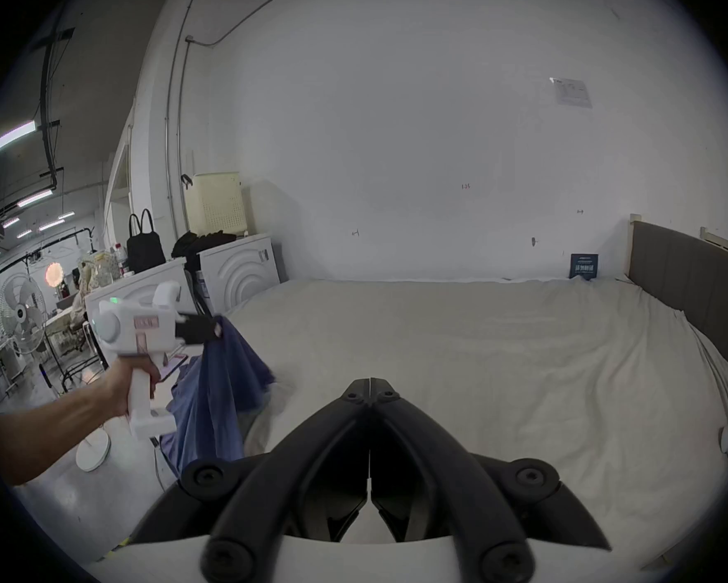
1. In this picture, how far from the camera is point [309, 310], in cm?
98.1
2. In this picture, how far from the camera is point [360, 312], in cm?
89.4
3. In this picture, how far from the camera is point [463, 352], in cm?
56.4
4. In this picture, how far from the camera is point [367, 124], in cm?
108.3
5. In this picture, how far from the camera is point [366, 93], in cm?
100.7
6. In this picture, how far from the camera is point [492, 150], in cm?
88.3
